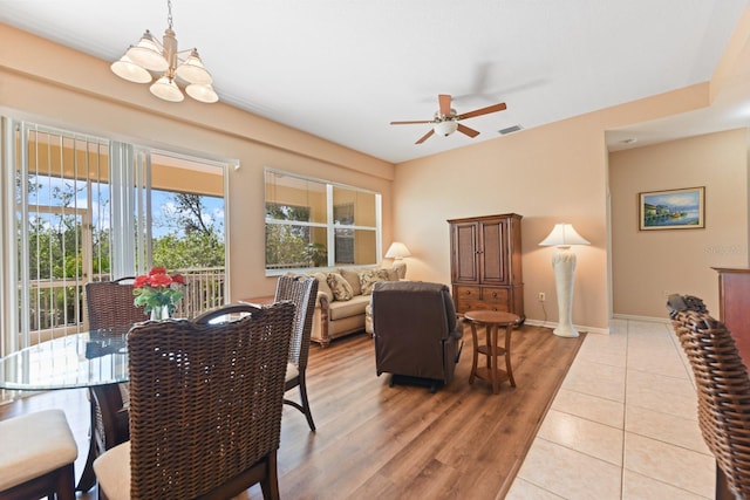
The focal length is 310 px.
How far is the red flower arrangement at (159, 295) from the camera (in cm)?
166.9
